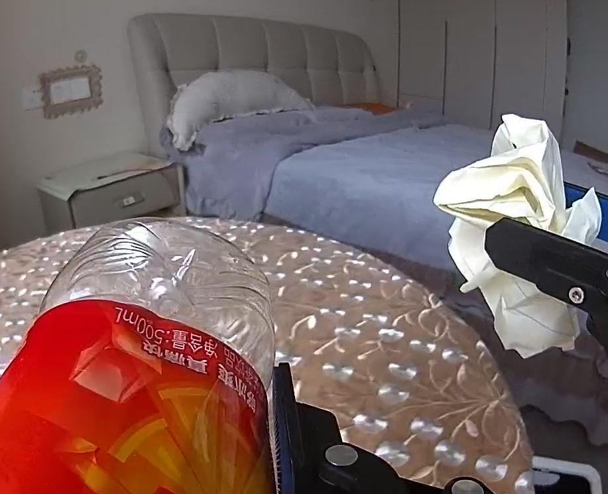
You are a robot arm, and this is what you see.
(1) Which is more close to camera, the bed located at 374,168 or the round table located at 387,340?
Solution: I'd say the round table.
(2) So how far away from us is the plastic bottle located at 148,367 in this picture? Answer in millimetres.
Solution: I'd say 69 millimetres.
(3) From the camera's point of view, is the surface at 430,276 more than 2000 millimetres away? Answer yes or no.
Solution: No.
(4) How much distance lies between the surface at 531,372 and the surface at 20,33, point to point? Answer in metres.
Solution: Approximately 1.977 metres.
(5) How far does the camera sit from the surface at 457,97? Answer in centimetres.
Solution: Estimated at 316.2 centimetres.
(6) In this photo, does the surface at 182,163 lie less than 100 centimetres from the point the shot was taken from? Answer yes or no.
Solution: No.
